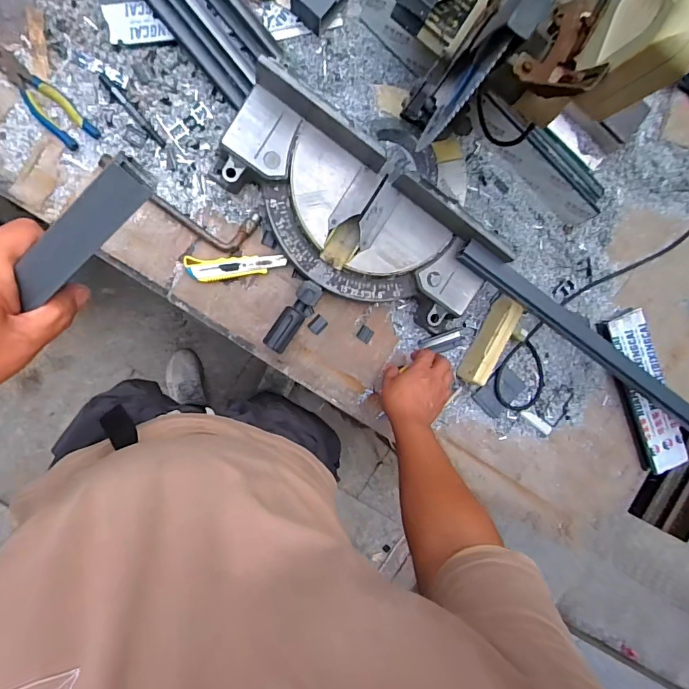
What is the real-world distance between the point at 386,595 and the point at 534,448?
675mm

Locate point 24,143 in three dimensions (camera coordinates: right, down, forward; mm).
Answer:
(-498, -312, 688)

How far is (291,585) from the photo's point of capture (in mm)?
286

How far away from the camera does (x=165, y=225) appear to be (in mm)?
736

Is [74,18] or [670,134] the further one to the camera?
[670,134]

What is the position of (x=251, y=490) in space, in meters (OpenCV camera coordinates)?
(-0.078, 0.123, 0.364)

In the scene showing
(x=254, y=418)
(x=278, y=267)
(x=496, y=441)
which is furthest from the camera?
(x=496, y=441)

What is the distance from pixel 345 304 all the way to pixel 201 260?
0.26m

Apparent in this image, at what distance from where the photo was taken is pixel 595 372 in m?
0.91

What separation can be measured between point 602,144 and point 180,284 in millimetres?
792

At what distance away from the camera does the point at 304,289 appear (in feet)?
2.35

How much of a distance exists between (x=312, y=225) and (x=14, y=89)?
0.50 meters

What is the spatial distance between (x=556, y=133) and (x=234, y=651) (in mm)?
950

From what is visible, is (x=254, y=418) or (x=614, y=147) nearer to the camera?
(x=254, y=418)

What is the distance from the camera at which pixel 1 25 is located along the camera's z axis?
68.1 cm

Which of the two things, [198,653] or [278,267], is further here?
[278,267]

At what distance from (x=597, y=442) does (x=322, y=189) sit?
2.499ft

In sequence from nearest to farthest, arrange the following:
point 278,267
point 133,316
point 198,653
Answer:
1. point 198,653
2. point 278,267
3. point 133,316

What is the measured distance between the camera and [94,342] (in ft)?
4.49

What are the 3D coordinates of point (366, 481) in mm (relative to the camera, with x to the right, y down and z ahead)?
(77, 500, 1593)

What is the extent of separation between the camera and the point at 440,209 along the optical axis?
697mm

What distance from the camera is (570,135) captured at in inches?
33.40

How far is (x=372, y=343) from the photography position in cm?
82.6
